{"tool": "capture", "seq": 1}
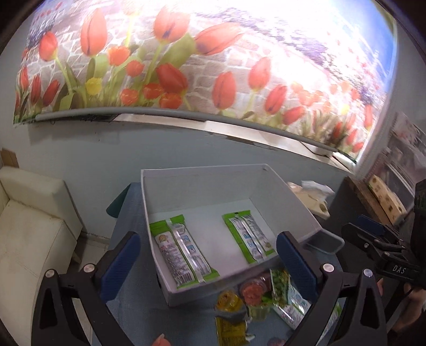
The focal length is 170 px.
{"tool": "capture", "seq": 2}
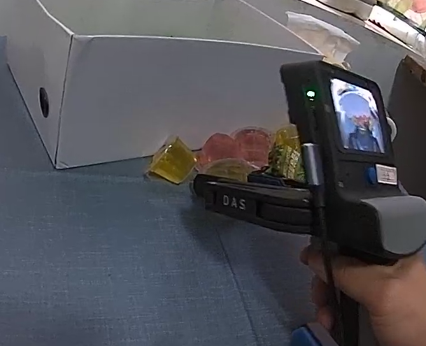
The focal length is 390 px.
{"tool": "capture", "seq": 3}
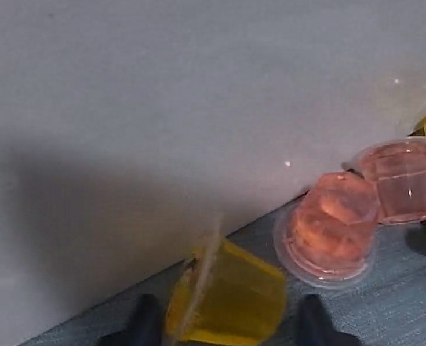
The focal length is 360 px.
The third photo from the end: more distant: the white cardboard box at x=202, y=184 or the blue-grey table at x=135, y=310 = the white cardboard box
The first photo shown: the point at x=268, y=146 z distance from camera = 49 cm
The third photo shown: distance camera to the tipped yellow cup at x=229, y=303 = 10 cm
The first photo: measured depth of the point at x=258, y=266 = 19 cm
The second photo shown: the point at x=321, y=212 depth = 21 cm
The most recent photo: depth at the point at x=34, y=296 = 10 cm
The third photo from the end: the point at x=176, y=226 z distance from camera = 31 cm
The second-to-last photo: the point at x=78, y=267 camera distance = 25 cm
